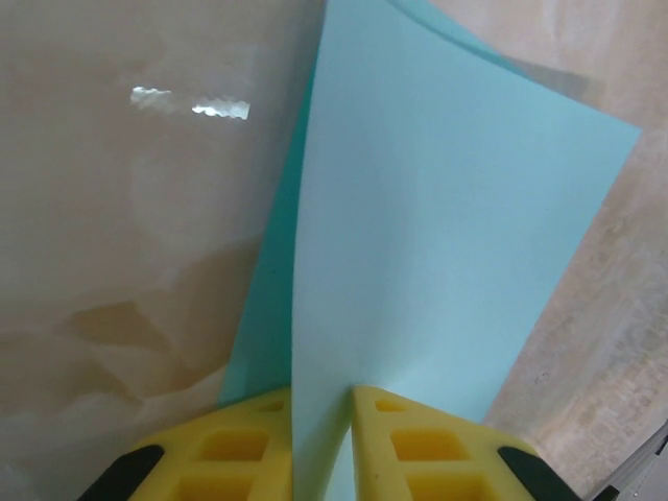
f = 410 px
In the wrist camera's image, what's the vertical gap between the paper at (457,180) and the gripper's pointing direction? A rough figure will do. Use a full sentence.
Seen from the wrist camera, the paper at (457,180) sits off the gripper axis vertically, at 2 inches up.
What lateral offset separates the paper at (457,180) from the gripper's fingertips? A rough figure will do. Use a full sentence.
The lateral offset of the paper at (457,180) from the gripper fingertips is 1 inch to the right.
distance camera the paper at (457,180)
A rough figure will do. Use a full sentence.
The paper at (457,180) lies at roughly 4 inches from the camera.
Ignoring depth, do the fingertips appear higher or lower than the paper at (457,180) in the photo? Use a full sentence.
The fingertips are lower in the photo.
